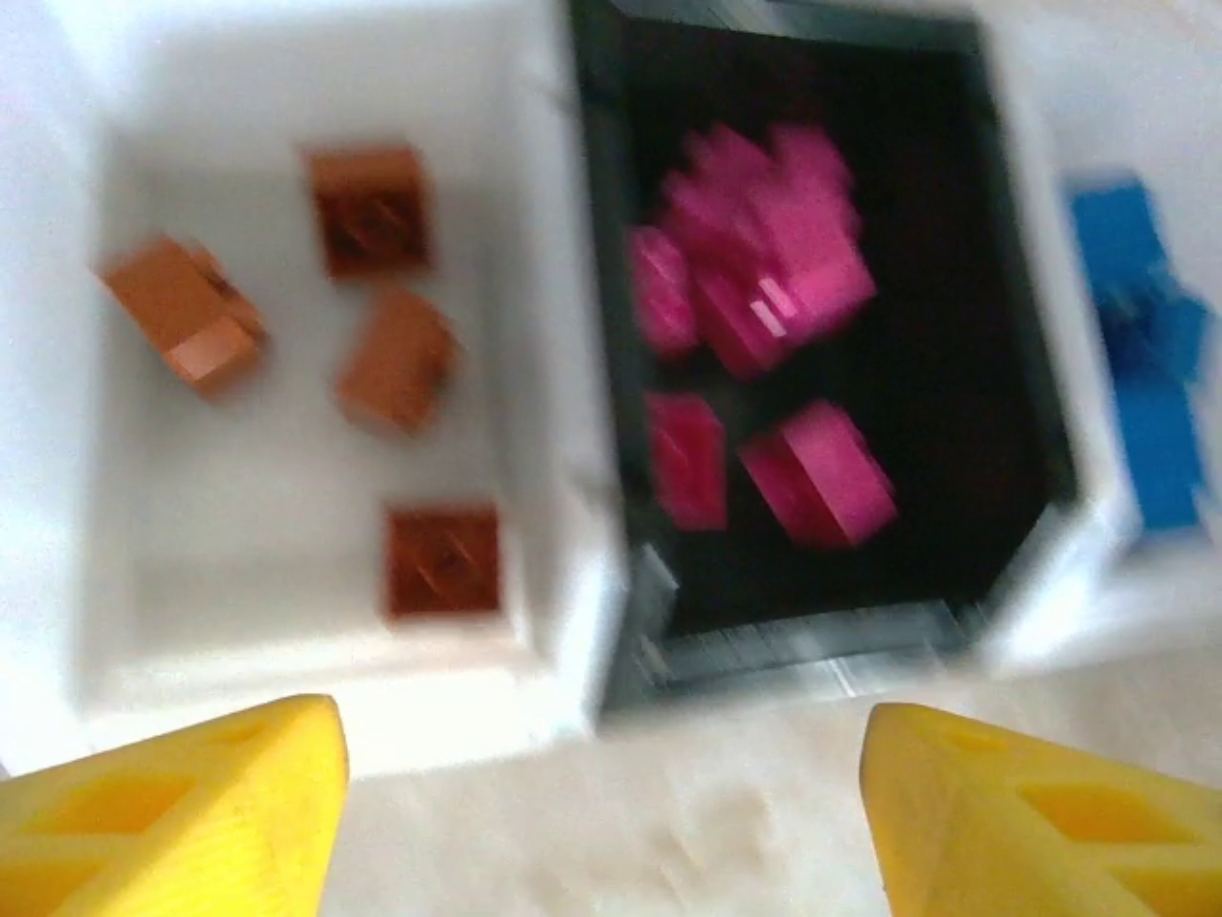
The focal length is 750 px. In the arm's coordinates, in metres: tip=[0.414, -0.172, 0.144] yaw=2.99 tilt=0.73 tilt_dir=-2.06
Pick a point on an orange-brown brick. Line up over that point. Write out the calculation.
Orange-brown brick: pixel (396, 373)
Where the gripper would land: (500, 691)
Gap right in the picture ≈ -0.028 m
Gap up in the picture ≈ 0.079 m
Picture right, in the arm's axes = (cos(yaw), sin(yaw)) = (cos(2.99), sin(2.99)) = (-0.989, 0.151)
Picture up, in the arm's axes = (-sin(yaw), cos(yaw)) = (-0.151, -0.989)
Move = gap right * picture right + gap up * picture up = -0.028 * (-0.989, 0.151) + 0.079 * (-0.151, -0.989) = (0.016, -0.082) m
Target = tip + move = (0.414, -0.172) + (0.016, -0.082) = (0.430, -0.254) m
Distance to move = sqrt(0.016^2 + (-0.082)^2) = 0.084 m
Lined up before the move (within 0.02 m)? 0.084 >= 0.02, so no
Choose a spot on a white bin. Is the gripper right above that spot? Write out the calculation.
White bin: pixel (193, 543)
Where the gripper would land: (500, 691)
Gap right in the picture ≈ -0.077 m
Gap up in the picture ≈ 0.036 m
Picture right, in the arm's axes = (cos(yaw), sin(yaw)) = (cos(2.99), sin(2.99)) = (-0.989, 0.151)
Picture up, in the arm's axes = (-sin(yaw), cos(yaw)) = (-0.151, -0.989)
Move = gap right * picture right + gap up * picture up = -0.077 * (-0.989, 0.151) + 0.036 * (-0.151, -0.989) = (0.071, -0.047) m
Target = tip + move = (0.414, -0.172) + (0.071, -0.047) = (0.485, -0.219) m
Distance to move = sqrt(0.071^2 + (-0.047)^2) = 0.085 m
Lined up (within 0.02 m)? 0.085 >= 0.02, so no
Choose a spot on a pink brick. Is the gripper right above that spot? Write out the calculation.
Pink brick: pixel (816, 472)
Where the gripper would land: (500, 691)
Gap right in the picture ≈ 0.089 m
Gap up in the picture ≈ 0.059 m
Picture right, in the arm's axes = (cos(yaw), sin(yaw)) = (cos(2.99), sin(2.99)) = (-0.989, 0.151)
Picture up, in the arm's axes = (-sin(yaw), cos(yaw)) = (-0.151, -0.989)
Move = gap right * picture right + gap up * picture up = 0.089 * (-0.989, 0.151) + 0.059 * (-0.151, -0.989) = (-0.097, -0.045) m
Target = tip + move = (0.414, -0.172) + (-0.097, -0.045) = (0.317, -0.217) m
Distance to move = sqrt((-0.097)^2 + (-0.045)^2) = 0.107 m
Lined up (within 0.02 m)? 0.107 >= 0.02, so no
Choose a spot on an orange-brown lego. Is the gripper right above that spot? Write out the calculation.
Orange-brown lego: pixel (371, 191)
Where the gripper would land: (500, 691)
Gap right in the picture ≈ -0.038 m
Gap up in the picture ≈ 0.129 m
Picture right, in the arm's axes = (cos(yaw), sin(yaw)) = (cos(2.99), sin(2.99)) = (-0.989, 0.151)
Picture up, in the arm's axes = (-sin(yaw), cos(yaw)) = (-0.151, -0.989)
Move = gap right * picture right + gap up * picture up = -0.038 * (-0.989, 0.151) + 0.129 * (-0.151, -0.989) = (0.018, -0.133) m
Target = tip + move = (0.414, -0.172) + (0.018, -0.133) = (0.432, -0.305) m
Distance to move = sqrt(0.018^2 + (-0.133)^2) = 0.134 m
Lined up (within 0.02 m)? 0.134 >= 0.02, so no
